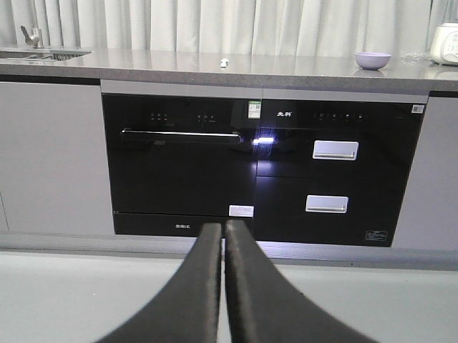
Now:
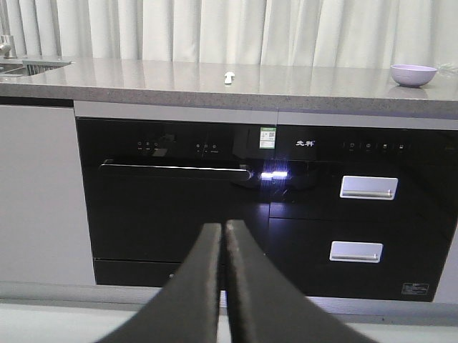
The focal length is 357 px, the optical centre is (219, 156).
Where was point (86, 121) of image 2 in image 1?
[110, 96]
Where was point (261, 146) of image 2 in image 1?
[249, 116]
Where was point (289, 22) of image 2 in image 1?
[275, 18]
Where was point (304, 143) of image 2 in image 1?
[283, 114]
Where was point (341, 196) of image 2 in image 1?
[314, 157]
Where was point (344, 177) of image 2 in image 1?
[315, 141]
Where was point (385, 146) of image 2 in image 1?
[347, 115]
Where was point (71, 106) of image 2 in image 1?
[98, 84]
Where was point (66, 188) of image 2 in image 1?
[93, 151]
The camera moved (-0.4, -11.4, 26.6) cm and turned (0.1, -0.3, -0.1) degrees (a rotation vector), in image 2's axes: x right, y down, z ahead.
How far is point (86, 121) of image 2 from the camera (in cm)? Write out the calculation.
Same point in image 1: (110, 96)
Lens distortion: small
Corrected for the turn = (110, 96) rotated by (-0.1, 0.3, 0.1) degrees = (112, 97)
Disparity in x = 112 - 86 = 26 px
Pixels from centre = 112 - 219 = -107 px
Depth = (focal length · move right - pixels from centre · move ahead) / disparity = (357 · (-0.4) - (-107) · 26.6) / 26 = (-142.8 - (-2846.2)) / 26 = 2703.4 / 26 = 104.0 cm
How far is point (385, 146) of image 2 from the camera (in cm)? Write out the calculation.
Same point in image 1: (347, 115)
Lens distortion: small
Corrected for the turn = (347, 115) rotated by (-0.1, 0.3, 0.1) degrees = (349, 116)
Disparity in x = 349 - 385 = -36 px
Pixels from centre = 349 - 219 = 130 px
Depth = (focal length · move right - pixels from centre · move ahead) / disparity = (357 · (-0.4) - 130 · 26.6) / (-36) = (-142.8 - 3458) / (-36) = -3600.8 / (-36) = 100.0 cm
